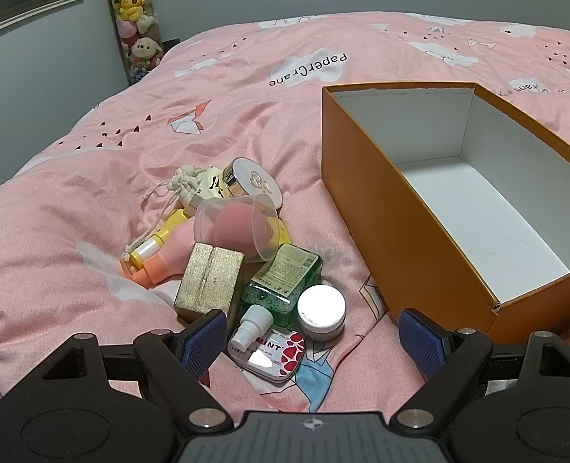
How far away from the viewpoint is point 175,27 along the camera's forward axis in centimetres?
188.4

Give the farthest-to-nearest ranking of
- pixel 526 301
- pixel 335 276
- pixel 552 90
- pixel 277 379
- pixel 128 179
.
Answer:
pixel 552 90 → pixel 128 179 → pixel 335 276 → pixel 277 379 → pixel 526 301

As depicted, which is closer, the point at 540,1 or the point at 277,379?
the point at 277,379

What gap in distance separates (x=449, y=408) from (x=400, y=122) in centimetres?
38.9

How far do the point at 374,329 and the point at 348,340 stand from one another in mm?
24

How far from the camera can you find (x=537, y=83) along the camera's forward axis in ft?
2.00

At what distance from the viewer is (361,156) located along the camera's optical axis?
282 millimetres

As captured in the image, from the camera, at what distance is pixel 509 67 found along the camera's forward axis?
0.68 metres

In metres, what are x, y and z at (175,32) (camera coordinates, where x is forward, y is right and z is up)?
(1.907, -0.714, 1.247)

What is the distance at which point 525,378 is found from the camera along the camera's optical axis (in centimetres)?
6.2

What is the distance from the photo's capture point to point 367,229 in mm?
296

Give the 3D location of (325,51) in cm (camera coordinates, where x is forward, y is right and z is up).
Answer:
(67.3, 8.0, 37.9)

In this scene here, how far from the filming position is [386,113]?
0.38 meters

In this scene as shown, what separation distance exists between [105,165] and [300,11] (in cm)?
192.2

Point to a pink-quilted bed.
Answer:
[406, 52]

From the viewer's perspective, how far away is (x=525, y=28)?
88.7 centimetres

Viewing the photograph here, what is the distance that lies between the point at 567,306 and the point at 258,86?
65.6 cm

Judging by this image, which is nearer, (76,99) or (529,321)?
(529,321)
